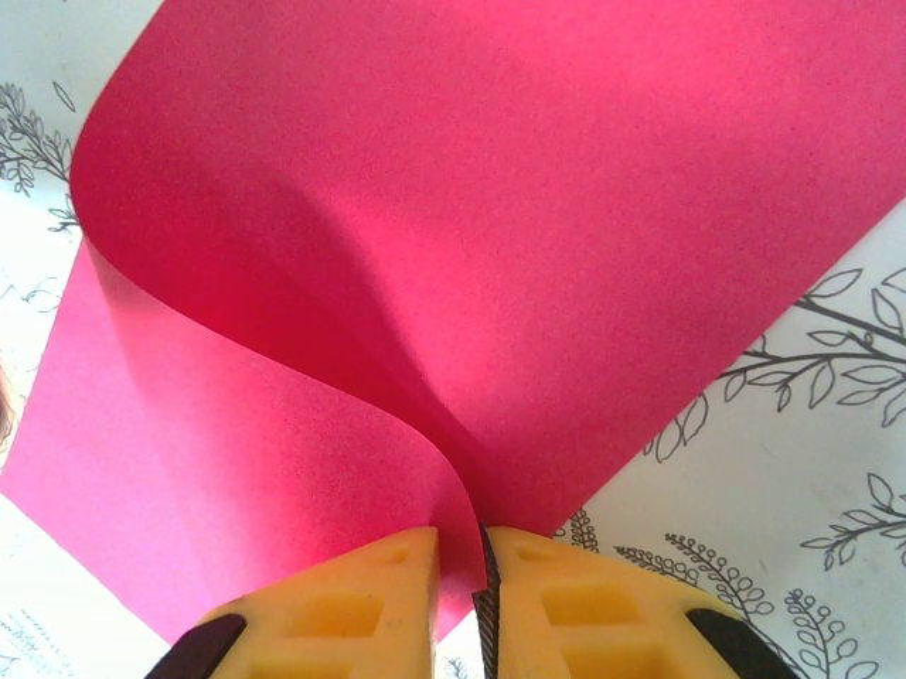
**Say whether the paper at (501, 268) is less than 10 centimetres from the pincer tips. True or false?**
true

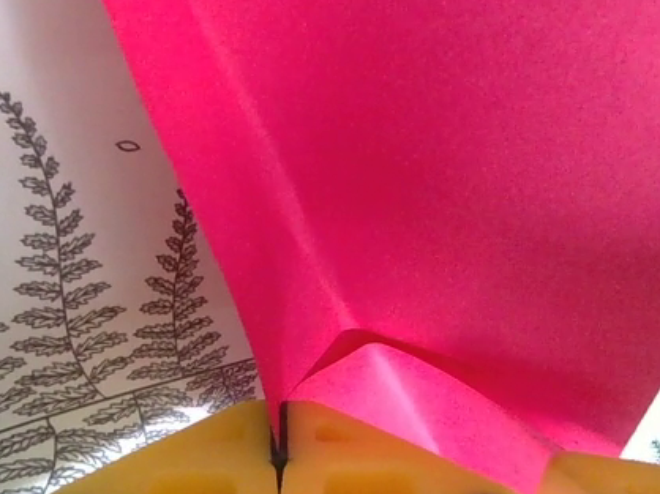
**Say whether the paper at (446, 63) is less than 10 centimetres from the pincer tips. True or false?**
true

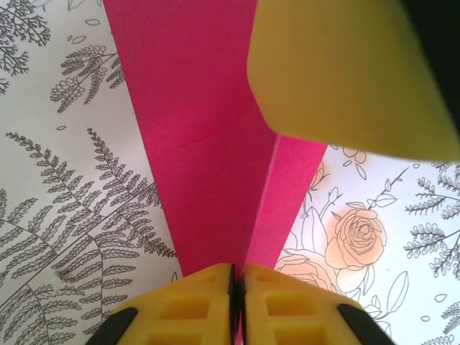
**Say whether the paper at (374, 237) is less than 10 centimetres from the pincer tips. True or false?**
true

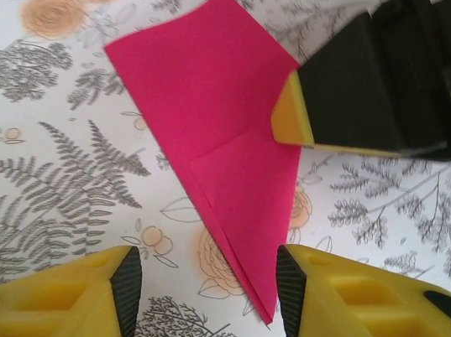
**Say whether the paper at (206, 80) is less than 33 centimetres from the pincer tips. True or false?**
true

